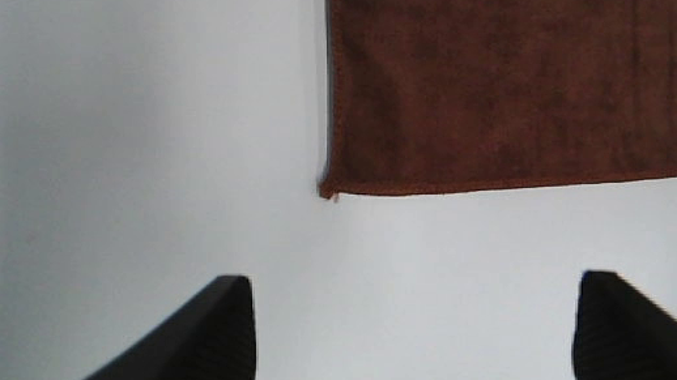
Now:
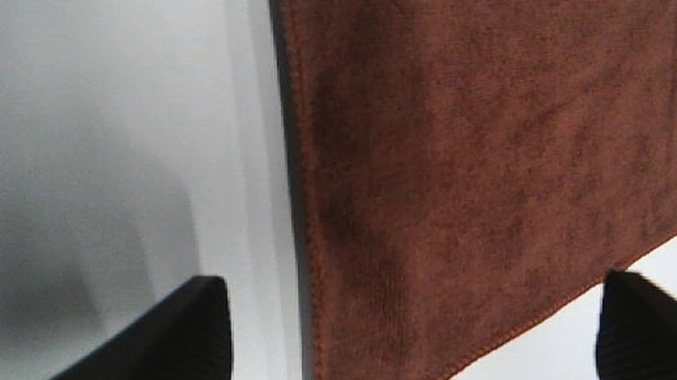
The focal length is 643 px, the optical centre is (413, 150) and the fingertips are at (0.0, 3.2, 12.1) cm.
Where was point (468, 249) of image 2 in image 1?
[448, 105]
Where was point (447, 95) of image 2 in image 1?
out of view
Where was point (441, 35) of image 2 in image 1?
out of view
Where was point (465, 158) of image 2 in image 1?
[446, 44]
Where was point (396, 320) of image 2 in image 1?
[392, 129]
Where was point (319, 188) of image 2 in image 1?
[343, 26]
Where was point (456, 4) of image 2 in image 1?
out of view
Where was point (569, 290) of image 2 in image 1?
[539, 175]
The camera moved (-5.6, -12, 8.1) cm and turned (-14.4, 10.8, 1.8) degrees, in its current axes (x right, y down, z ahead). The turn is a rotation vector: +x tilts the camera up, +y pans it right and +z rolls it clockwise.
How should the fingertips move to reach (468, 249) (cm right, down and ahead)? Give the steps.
Match in image 1: (448, 105)
Lens distortion: small
Without the rotation = (448, 105) rotated by (14.4, -10.8, -1.8) degrees = (320, -65)
Shift in y = -65 - 249 = -314 px
Pixels from centre = -65 - 150 = -215 px
Depth = (focal length · move down - pixels from centre · move ahead) / shift = (643 · (-12) - (-215) · 8.1) / (-314) = (-7716 - (-1741.5)) / (-314) = -5974.5 / (-314) = 19.0 cm
Right of the camera = (x - centre x) · depth / focal length = (468 - 413) · 19.0 / 643 = 1.6 cm
Down from the camera = (y - centre y) · depth / focal length = (249 - 150) · 19.0 / 643 = 2.9 cm
Offset = (right, down, depth) - fingertips = (1.6, 2.9, 19.0) - (0.0, 3.2, 12.1) = (1.6, -0.3, 6.9) cm
Would the fingertips close on that exact spot? no
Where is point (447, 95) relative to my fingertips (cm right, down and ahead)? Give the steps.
Match in image 1: out of view, so can't triangulate
Depth by eye ≈ 17.4 cm
Right of the camera = (x - centre x) · depth / focal length = (447 - 413) · 17.4 / 643 = 0.9 cm
Down from the camera = (y - centre y) · depth / focal length = (95 - 150) · 17.4 / 643 = -1.5 cm
Offset = (right, down, depth) - fingertips = (0.9, -1.5, 17.4) - (0.0, 3.2, 12.1) = (0.9, -4.7, 5.3) cm
Would the fingertips close on that exact spot? no
